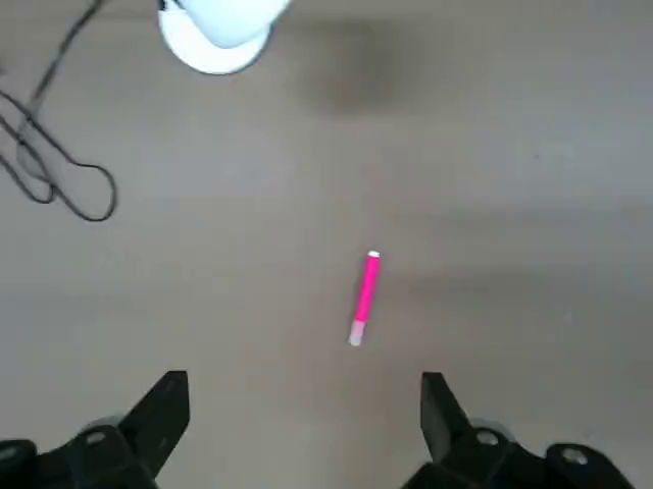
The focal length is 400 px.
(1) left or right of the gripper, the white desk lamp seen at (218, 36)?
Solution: left
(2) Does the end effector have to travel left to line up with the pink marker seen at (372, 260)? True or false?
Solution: false
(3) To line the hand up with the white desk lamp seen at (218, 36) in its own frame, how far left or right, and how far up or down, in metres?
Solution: left 0.07 m, up 0.18 m
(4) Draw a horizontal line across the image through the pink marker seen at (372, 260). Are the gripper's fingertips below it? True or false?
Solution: true
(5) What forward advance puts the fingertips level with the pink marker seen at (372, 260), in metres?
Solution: approx. 0.37 m
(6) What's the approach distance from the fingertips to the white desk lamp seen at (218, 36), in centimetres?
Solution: approx. 12 cm
